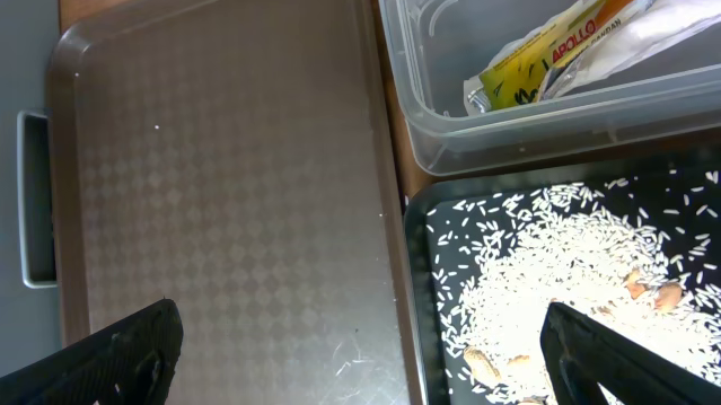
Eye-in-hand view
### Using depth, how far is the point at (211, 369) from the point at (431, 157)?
23.2 cm

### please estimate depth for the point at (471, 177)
24.2 cm

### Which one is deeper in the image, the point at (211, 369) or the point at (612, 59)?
The point at (211, 369)

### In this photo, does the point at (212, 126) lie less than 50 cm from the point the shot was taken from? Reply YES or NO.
YES

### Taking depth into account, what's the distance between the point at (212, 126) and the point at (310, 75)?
9.1 cm

